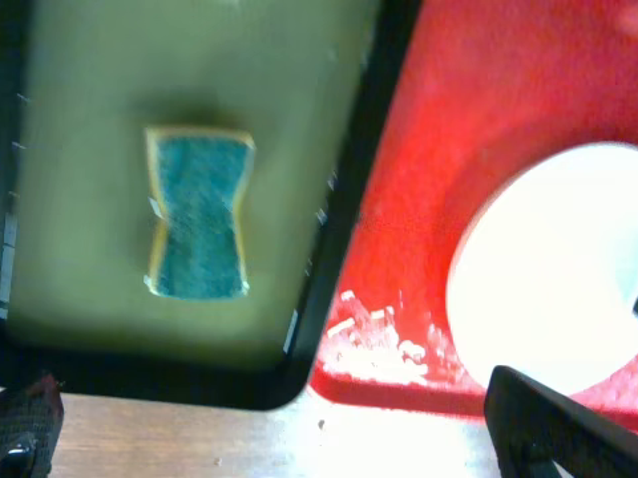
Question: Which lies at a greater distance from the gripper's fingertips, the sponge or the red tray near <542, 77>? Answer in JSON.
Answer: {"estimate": "red tray"}

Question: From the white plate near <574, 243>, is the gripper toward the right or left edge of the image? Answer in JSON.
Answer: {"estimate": "left"}

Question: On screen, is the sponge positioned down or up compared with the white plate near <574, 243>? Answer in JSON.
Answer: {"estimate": "up"}

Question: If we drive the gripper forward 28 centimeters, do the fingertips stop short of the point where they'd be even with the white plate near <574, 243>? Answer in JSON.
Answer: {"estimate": false}

